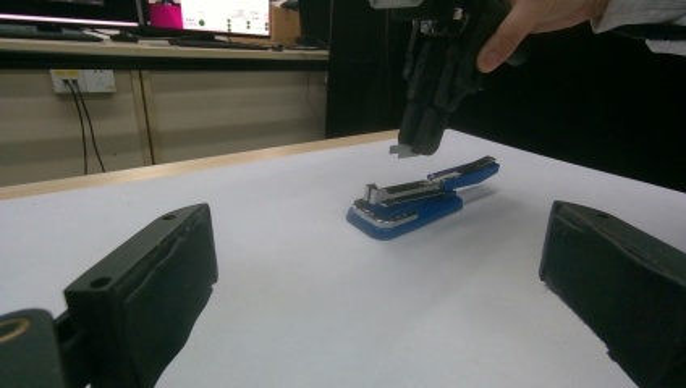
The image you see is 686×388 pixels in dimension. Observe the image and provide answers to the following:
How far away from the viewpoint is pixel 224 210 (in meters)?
0.344

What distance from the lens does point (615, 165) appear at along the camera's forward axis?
731 millimetres

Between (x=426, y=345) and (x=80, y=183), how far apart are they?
1.275 ft

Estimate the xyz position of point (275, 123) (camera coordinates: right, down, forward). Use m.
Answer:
(-0.312, -0.327, 1.624)

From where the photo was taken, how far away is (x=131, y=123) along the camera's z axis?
49.21 inches

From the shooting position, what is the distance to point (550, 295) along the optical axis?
0.880ft

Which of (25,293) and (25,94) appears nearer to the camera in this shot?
(25,293)

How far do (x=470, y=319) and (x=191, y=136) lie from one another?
1.393m

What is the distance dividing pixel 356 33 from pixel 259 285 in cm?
115.7

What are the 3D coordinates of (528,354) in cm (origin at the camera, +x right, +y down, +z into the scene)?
(11.4, 9.9, 21.5)

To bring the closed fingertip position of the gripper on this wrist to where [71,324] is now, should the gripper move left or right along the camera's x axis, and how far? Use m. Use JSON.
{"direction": "left", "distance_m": 0.054}

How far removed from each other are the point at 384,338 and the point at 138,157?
53.65 inches

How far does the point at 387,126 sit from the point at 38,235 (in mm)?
1106

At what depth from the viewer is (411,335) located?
0.221 meters

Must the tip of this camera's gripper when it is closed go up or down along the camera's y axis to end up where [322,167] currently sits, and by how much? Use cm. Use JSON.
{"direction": "up", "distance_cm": 4.4}

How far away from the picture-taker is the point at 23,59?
3.075 feet

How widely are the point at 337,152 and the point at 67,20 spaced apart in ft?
4.056

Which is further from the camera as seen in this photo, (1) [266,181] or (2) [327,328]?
(1) [266,181]

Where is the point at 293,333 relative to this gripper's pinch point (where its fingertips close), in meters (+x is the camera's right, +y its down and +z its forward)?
(-0.040, 0.078, 0.102)

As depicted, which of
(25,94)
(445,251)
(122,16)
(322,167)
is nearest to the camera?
(445,251)

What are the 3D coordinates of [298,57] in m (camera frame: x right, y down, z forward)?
(-0.180, -0.553, 1.413)

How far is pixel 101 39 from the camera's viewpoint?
109.0cm

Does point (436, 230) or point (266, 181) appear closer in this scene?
point (436, 230)

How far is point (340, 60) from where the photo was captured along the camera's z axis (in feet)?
4.182

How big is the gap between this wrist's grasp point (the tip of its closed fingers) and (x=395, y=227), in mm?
215

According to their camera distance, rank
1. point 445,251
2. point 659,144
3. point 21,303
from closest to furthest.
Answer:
point 21,303, point 445,251, point 659,144

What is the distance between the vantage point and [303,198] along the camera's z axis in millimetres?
386
